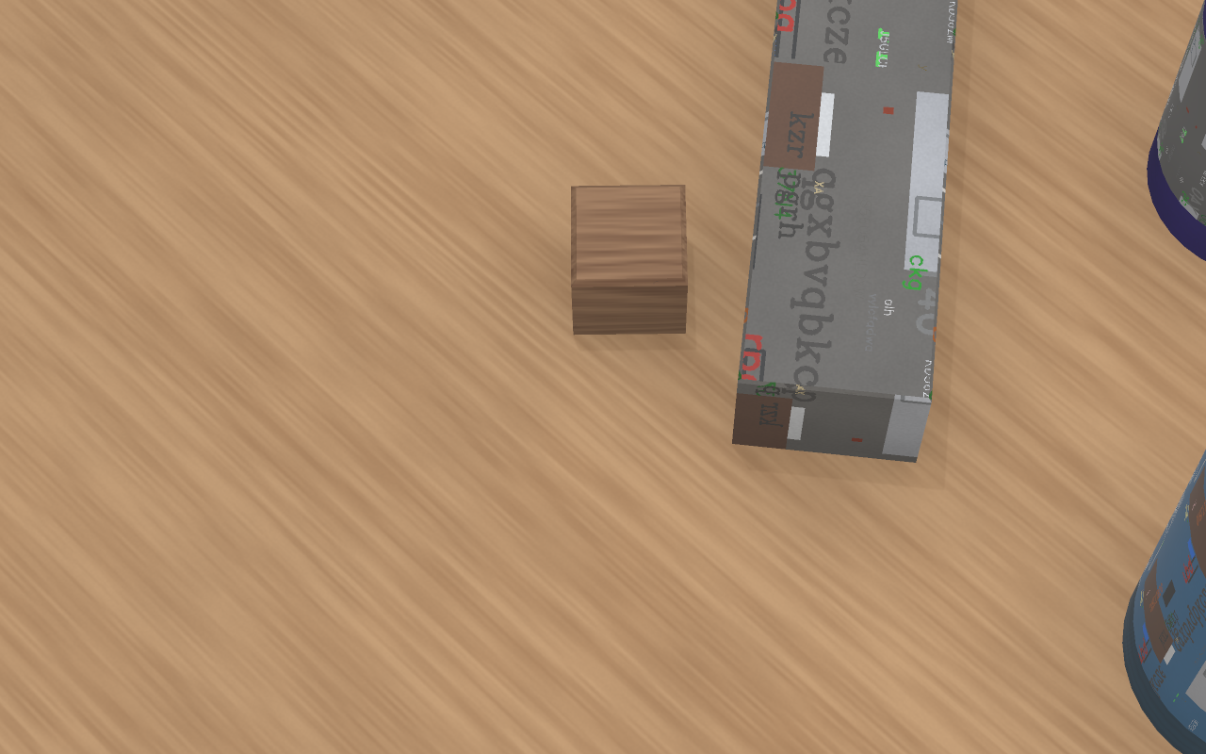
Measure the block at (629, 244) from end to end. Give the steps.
True size ≈ 3.9 cm
Endpoints: (629, 186), (629, 334)
Apparent size = 334 - 186 = 148 px
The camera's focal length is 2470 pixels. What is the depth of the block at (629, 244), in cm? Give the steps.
Depth = focal length × true size / apparent size = 2470 × 3.9 / 148 = 65.1 cm
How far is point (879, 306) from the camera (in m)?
0.607
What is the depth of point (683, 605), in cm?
61.3
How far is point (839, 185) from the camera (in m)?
0.622
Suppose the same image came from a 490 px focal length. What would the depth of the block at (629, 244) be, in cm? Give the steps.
Depth = focal length × true size / apparent size = 490 × 3.9 / 148 = 12.9 cm
